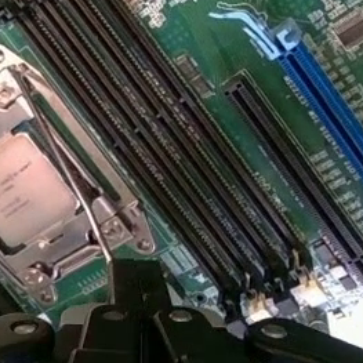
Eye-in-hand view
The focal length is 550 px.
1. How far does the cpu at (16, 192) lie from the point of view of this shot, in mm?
The cpu at (16, 192) sits 216 millimetres from the camera.
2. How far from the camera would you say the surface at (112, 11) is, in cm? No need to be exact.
The distance between the lens and the surface at (112, 11) is 18 centimetres.
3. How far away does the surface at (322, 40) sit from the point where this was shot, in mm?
The range from the camera to the surface at (322, 40) is 183 millimetres.
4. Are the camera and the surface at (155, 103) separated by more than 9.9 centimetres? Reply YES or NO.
YES.
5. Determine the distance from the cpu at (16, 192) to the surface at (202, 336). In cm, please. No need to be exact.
As the crow flies, the cpu at (16, 192) to the surface at (202, 336) is 13 centimetres.
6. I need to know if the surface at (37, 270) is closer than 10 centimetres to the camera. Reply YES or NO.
NO.
